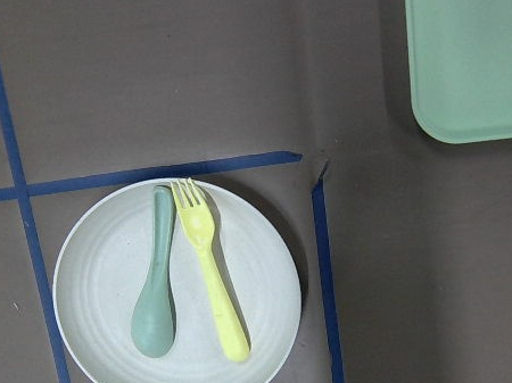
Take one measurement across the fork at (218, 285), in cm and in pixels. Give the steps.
Physical span ≈ 15.8 cm
Edge pixels: (183, 180), (244, 361)
Span in pixels = √((244 − 183)² + (361 − 180)²) = 191 px
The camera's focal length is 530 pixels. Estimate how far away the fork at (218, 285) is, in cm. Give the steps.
Depth = focal length × physical span / span in pixels = 530 × 15.8 / 191 = 43.8 cm
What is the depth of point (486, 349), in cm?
45.5
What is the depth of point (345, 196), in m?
0.431
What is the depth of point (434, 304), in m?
0.448
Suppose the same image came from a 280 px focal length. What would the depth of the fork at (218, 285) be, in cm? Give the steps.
Depth = focal length × physical span / span in pixels = 280 × 15.8 / 191 = 23.2 cm
